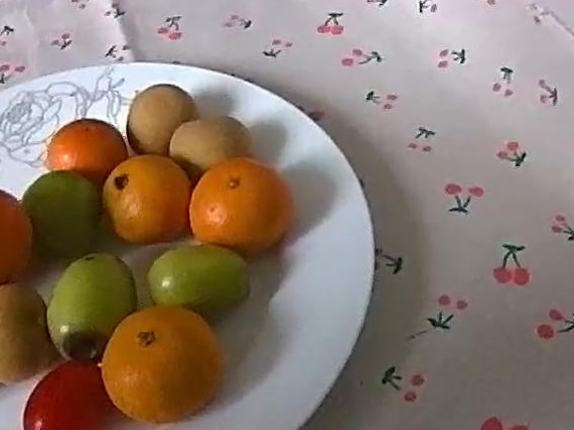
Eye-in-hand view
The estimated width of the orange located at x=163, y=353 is 3.4 cm.
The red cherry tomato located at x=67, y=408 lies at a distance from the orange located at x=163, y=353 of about 3.4 cm.
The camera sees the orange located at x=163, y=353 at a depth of 19.8 cm.
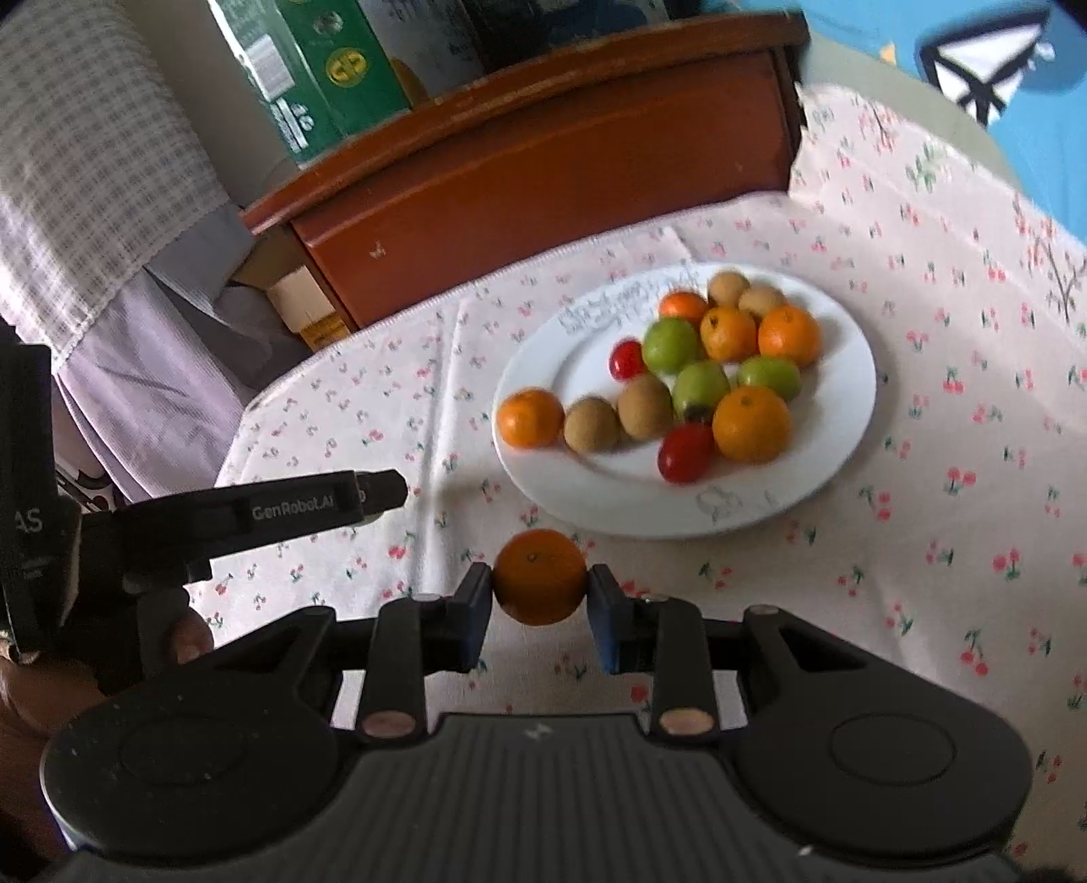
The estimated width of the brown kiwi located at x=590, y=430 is 2.6 cm.
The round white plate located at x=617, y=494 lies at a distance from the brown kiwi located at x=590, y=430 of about 3.3 cm.
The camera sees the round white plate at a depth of 21.8 cm.
